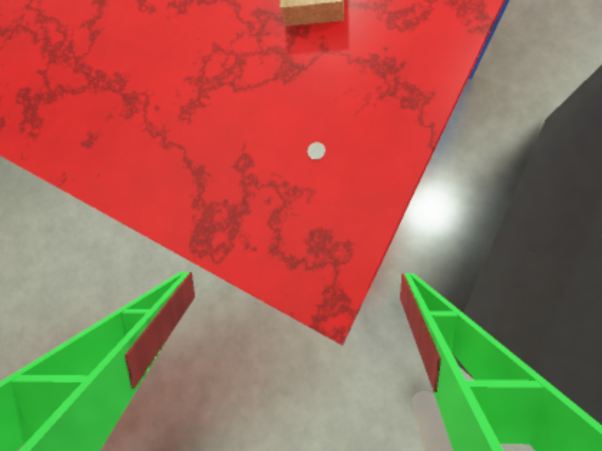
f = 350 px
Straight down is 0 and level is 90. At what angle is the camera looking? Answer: 15°
